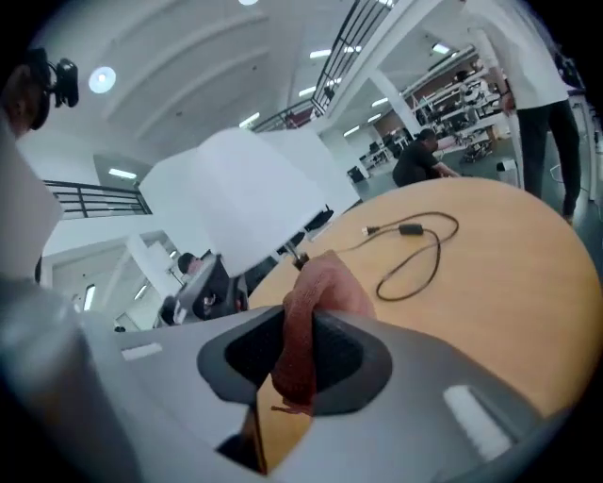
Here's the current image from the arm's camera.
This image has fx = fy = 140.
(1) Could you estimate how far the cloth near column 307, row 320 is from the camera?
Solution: about 9.3 centimetres
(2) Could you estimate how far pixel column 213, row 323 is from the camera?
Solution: about 6.8 centimetres
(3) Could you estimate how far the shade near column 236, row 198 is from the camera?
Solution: about 14.8 centimetres
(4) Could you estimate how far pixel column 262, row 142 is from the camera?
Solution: about 17.7 centimetres
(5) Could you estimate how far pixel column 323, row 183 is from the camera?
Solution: about 294.9 centimetres
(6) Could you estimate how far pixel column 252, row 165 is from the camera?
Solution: about 15.6 centimetres
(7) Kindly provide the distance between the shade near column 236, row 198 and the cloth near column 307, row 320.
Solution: about 13.9 centimetres
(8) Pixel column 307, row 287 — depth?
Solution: about 10.2 centimetres
